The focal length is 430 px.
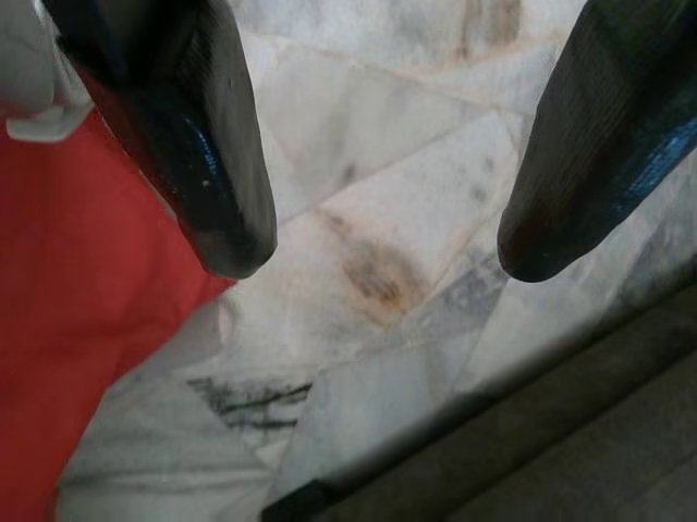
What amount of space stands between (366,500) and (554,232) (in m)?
0.80

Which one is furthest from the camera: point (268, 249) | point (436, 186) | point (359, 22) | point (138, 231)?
point (436, 186)

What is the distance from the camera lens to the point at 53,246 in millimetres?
372

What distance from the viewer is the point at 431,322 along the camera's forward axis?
781mm

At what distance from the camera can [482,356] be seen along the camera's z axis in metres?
0.85

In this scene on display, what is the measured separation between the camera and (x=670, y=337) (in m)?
0.79

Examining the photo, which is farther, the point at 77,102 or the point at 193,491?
the point at 193,491

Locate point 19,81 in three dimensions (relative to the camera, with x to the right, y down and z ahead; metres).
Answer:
(-0.144, -0.081, 0.183)

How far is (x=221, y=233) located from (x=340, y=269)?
0.61 metres

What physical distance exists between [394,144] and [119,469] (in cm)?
71.8

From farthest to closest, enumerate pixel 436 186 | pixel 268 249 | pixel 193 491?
1. pixel 193 491
2. pixel 436 186
3. pixel 268 249

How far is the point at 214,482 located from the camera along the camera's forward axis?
783mm

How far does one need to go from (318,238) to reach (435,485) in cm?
47.8

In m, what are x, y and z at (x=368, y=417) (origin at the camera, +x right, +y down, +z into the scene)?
(0.032, 0.289, 0.825)

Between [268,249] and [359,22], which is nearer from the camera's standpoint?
[268,249]

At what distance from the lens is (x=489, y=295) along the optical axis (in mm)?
796

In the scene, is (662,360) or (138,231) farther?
(662,360)

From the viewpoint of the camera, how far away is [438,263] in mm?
733

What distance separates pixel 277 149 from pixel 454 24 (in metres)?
0.30

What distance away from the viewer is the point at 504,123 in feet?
2.18

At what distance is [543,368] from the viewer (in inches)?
36.12

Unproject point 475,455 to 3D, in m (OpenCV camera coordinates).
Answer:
(0.218, 0.333, 0.756)

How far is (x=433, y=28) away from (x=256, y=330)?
0.51 m
